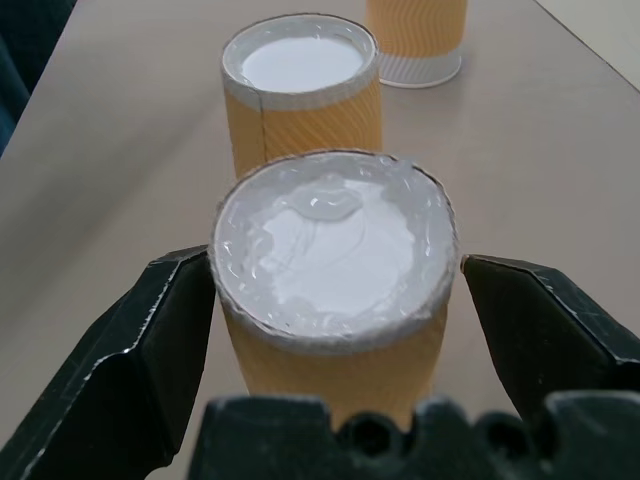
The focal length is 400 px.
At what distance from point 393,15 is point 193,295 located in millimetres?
228

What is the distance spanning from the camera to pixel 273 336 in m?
0.070

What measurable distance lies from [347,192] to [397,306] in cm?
3.1

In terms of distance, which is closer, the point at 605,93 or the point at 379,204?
the point at 379,204

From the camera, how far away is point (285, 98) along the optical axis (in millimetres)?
119

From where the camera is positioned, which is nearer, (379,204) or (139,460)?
(139,460)

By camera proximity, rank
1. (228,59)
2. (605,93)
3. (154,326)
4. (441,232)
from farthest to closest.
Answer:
(605,93) > (228,59) > (441,232) > (154,326)

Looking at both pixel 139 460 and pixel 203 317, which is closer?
pixel 139 460

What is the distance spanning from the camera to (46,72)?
1.028 ft

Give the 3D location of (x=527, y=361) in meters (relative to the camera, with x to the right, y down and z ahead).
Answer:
(0.041, 0.024, 0.075)

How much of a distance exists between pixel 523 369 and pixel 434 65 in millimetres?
228

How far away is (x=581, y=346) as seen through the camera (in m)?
0.062

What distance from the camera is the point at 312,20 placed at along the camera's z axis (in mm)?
142

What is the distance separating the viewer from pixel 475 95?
0.263 metres

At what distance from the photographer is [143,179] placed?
0.234m

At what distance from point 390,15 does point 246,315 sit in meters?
0.232

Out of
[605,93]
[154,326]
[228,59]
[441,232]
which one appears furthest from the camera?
[605,93]

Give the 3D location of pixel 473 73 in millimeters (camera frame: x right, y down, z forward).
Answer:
(112, -117, 278)

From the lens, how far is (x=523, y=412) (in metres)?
0.077

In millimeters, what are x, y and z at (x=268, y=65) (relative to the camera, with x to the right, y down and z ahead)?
(-16, -59, 134)

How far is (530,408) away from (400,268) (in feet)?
0.119

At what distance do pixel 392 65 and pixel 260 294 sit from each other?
0.753 feet

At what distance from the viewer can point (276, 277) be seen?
0.257ft
